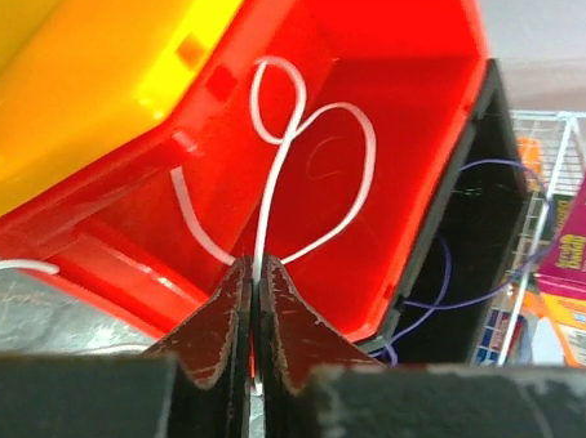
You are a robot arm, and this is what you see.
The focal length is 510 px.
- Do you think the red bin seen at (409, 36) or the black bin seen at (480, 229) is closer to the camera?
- the red bin
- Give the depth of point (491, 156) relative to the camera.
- 28.1 centimetres
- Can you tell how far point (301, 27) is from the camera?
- 24.0 centimetres
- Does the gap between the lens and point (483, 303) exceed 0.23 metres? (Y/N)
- Y
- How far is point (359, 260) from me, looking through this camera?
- 20.0 centimetres
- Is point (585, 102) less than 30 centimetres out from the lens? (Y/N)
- N
